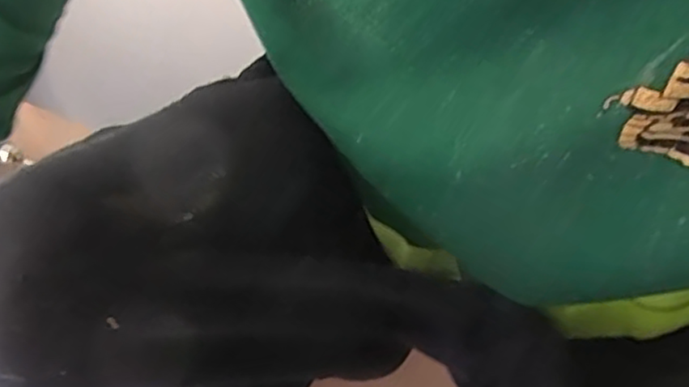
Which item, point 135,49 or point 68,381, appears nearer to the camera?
point 68,381

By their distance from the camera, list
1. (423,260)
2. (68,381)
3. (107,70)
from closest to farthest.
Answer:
(68,381)
(423,260)
(107,70)

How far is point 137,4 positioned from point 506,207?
1.205 feet

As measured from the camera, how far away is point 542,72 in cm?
24.1

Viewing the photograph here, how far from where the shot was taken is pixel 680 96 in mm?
203

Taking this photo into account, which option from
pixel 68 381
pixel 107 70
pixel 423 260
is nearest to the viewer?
pixel 68 381

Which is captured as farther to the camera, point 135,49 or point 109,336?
point 135,49

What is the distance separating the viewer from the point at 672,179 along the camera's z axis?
0.23 meters

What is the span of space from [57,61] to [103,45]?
4.4 cm

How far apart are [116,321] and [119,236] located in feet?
0.12

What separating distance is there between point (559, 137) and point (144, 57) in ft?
1.25

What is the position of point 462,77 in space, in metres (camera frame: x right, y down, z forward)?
(0.042, -0.044, 0.265)

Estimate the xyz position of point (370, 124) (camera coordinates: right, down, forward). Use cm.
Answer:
(0.9, -3.1, 30.2)

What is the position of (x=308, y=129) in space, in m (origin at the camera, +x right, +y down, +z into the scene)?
(-0.023, -0.035, 0.364)

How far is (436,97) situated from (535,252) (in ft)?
0.24

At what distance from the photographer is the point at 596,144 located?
23.0 cm

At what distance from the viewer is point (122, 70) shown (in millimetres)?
502

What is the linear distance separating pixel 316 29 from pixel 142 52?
26.8 centimetres

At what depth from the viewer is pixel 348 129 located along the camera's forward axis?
0.31 metres

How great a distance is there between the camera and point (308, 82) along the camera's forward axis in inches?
12.53

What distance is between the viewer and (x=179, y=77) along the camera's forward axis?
0.54 m

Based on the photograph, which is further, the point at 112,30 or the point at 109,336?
the point at 112,30

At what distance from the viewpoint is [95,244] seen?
0.24 meters
